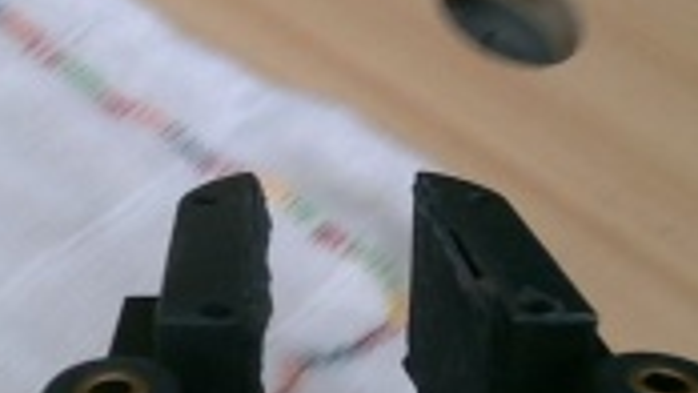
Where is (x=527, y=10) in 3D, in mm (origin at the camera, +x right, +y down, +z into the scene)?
(60, -64, 306)

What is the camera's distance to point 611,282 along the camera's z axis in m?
0.238

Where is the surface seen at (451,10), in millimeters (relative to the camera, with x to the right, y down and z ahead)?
(33, -61, 289)

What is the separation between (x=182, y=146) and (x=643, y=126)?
0.467 ft

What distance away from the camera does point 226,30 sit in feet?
0.822

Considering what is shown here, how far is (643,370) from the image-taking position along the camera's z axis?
0.072 metres

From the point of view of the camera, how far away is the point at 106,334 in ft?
0.622

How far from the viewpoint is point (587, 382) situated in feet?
0.241

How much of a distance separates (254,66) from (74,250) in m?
0.078

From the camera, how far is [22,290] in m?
0.189

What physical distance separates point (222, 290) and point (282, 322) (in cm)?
12.8

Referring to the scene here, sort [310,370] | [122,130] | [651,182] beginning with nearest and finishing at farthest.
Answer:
[310,370]
[122,130]
[651,182]

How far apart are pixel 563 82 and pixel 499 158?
1.67 inches

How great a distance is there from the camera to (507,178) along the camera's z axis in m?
0.248

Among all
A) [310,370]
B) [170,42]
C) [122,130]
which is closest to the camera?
[310,370]

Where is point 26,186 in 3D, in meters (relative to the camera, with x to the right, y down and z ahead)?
(-0.078, -0.002, 0.204)

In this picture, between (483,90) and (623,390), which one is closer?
(623,390)

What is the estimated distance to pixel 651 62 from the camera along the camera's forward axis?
0.293m

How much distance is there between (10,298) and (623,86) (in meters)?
0.196

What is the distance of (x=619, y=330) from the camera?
0.230 m

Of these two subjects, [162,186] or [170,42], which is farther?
[170,42]
